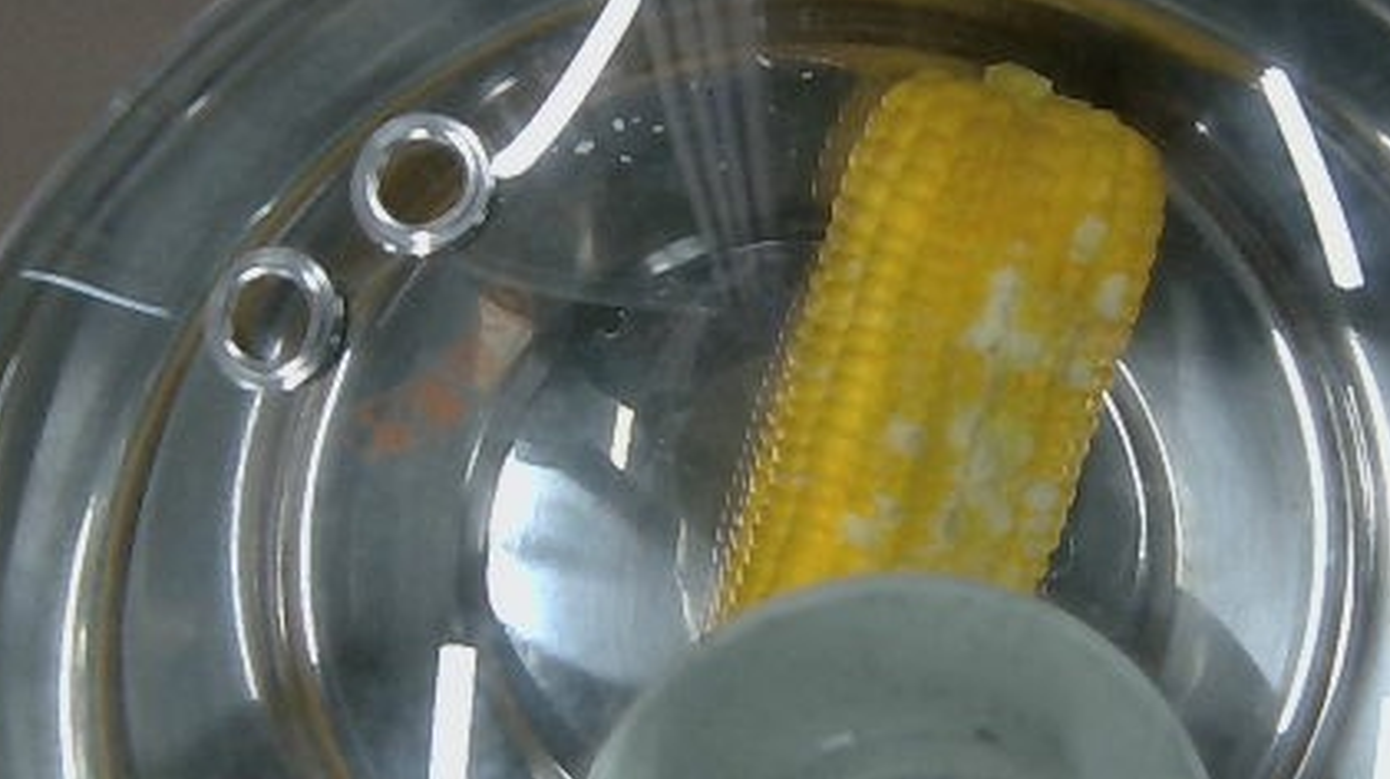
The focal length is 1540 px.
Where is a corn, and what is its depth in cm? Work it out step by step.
Location: (975, 292)
Edges: (796, 318), (1096, 421)
Size in the image = sqrt((1096 - 796)^2 + (421 - 318)^2) = 317 px
True size: about 5.0 cm
Depth = focal length * true size / size in the image = 1540 * 5.0 / 317 = 24.3 cm
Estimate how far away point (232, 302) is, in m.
0.203
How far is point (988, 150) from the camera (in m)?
0.227
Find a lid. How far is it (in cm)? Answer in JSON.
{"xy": [321, 460], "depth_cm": 24.1}
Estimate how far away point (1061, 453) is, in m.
0.238
